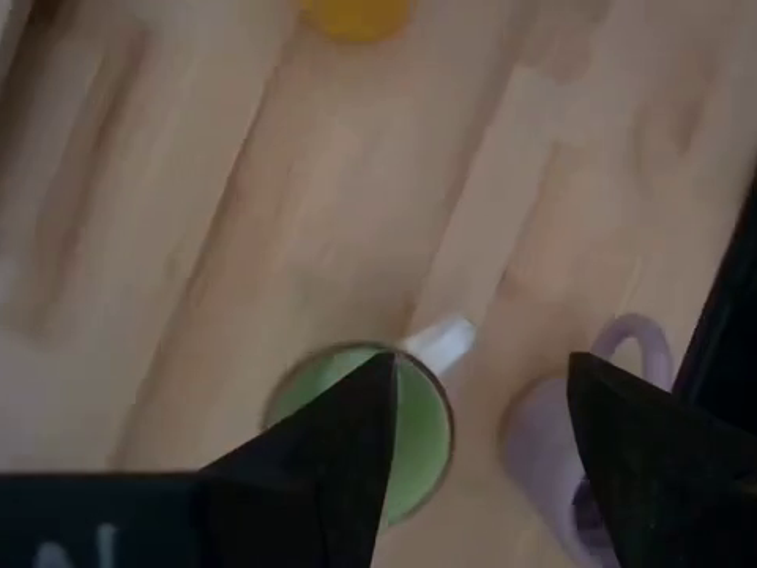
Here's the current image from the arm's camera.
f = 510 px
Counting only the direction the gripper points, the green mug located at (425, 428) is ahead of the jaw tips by 10.3 centimeters.
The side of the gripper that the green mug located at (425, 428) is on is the left.
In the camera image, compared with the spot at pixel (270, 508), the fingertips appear higher.
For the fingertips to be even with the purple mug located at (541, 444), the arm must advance 14.2 centimeters.
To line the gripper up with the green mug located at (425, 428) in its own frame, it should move 1.8 centimeters to the left and 8.6 centimeters down.
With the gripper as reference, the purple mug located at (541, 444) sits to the right.
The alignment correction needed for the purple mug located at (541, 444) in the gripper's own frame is 4.5 centimeters to the right and 12.3 centimeters down.
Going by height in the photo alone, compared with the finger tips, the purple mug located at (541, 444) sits lower.
